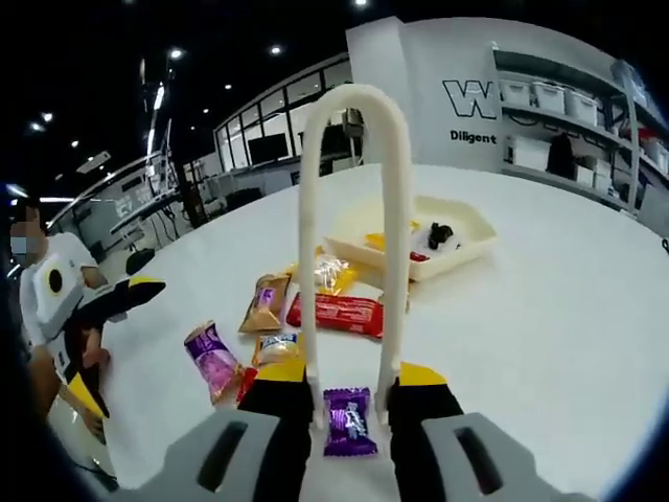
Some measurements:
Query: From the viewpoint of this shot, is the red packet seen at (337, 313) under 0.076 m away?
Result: No.
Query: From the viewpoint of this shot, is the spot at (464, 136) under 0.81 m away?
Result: No.
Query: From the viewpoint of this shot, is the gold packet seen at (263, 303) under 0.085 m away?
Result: No.
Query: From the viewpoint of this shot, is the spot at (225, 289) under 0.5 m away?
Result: Yes.
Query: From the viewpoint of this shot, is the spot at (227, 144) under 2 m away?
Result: No.
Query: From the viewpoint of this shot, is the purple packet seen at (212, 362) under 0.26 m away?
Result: Yes.
